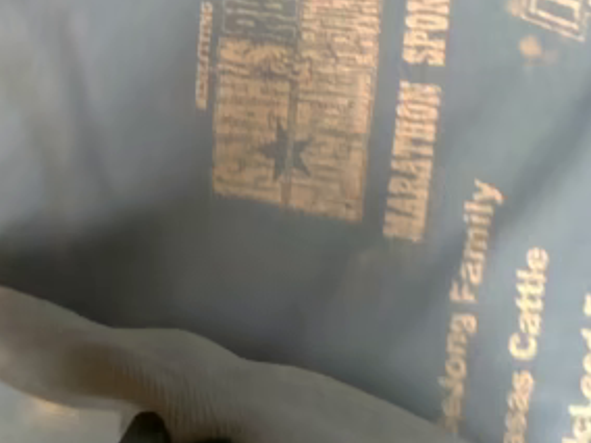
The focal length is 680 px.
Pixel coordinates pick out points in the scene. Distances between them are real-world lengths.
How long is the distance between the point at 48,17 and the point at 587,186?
0.595 feet

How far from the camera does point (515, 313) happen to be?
0.229 metres

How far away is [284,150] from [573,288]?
0.328 feet

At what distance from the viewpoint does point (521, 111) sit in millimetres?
222

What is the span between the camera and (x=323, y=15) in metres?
0.218

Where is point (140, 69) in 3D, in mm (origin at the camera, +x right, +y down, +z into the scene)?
(-52, -51, 220)

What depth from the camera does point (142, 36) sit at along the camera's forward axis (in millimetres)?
219

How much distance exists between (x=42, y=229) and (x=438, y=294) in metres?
0.135

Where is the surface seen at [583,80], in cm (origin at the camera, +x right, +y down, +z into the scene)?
(8.6, -4.3, 22.0)

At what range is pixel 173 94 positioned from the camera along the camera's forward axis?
221 mm

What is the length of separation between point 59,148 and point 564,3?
0.545 ft

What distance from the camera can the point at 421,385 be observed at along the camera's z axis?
232mm

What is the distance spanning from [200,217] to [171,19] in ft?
0.217

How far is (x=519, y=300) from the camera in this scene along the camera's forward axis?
22.9cm

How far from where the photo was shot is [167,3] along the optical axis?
0.714ft

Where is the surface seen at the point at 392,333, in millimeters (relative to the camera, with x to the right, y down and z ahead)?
(30, 37, 230)

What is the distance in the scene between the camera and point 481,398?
9.17 inches

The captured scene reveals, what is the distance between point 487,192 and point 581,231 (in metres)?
0.031
